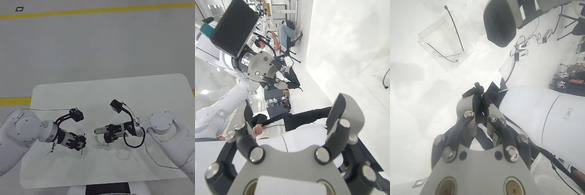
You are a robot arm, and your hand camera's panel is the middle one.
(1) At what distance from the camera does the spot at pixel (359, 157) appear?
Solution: Close to 7.0 cm.
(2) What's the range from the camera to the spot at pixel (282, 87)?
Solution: Close to 19.4 cm.
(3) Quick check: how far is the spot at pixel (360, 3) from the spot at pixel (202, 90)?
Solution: approx 650.5 cm
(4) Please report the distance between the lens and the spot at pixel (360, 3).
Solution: Close to 18.9 cm.
